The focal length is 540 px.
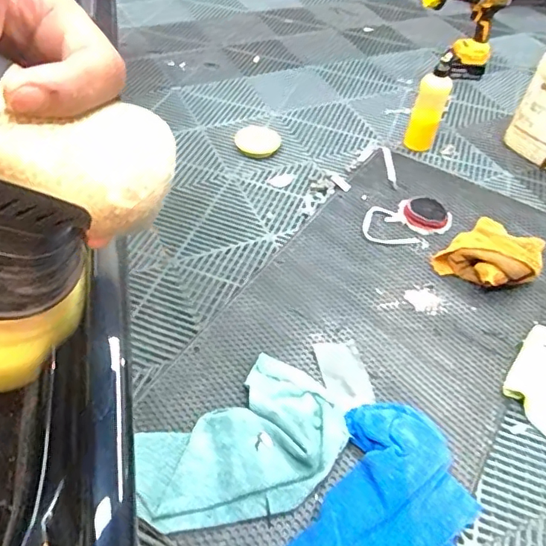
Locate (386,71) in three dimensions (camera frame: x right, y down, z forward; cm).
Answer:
(32.3, -57.7, 154.3)

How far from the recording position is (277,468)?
69.2 cm

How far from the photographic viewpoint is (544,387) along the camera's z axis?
2.718 ft

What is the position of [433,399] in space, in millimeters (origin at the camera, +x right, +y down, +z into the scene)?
(236, 186, 817)

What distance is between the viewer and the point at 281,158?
47.36 inches

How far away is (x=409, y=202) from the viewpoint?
109.1 cm

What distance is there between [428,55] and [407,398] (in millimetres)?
1182

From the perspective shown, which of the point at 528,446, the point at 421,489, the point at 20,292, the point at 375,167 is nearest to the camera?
the point at 20,292

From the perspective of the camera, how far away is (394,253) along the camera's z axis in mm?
1019

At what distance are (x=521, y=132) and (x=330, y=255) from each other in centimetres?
60.1

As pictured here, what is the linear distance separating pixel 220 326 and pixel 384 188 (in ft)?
1.633

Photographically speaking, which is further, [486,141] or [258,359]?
[486,141]

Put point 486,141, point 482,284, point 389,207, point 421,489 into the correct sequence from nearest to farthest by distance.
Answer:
1. point 421,489
2. point 482,284
3. point 389,207
4. point 486,141

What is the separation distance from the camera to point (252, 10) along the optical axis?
1.842m

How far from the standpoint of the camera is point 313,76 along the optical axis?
1.517 metres

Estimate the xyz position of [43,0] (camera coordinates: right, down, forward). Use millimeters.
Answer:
(-93, -111, 211)

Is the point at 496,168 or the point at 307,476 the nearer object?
the point at 307,476

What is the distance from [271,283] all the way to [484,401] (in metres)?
0.384

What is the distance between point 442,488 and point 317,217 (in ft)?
1.801

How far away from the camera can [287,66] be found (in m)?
1.550

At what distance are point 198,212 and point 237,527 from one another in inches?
23.86

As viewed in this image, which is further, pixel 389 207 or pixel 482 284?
pixel 389 207

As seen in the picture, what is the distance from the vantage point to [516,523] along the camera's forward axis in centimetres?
71.0
